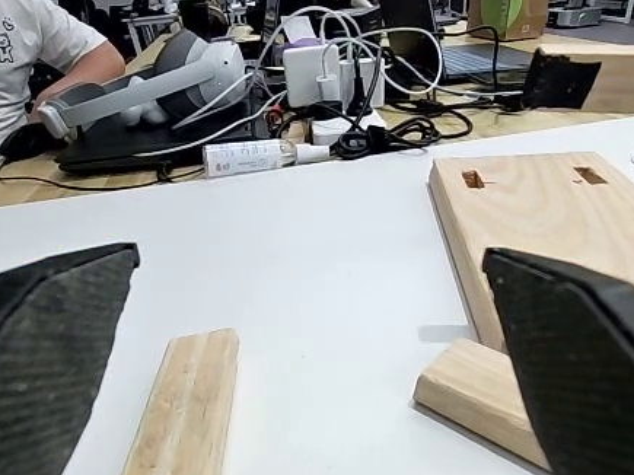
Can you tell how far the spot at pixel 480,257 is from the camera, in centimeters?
26.9 centimeters from the camera.
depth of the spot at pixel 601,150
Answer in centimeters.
Maybe 46.4 centimeters.
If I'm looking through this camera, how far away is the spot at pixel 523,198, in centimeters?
It's roughly 33.2 centimeters from the lens.
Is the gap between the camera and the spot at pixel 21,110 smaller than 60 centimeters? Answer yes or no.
no
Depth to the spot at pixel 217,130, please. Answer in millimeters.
It's 576 millimeters away.
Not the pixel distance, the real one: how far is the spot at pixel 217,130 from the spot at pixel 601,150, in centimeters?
44.1 centimeters
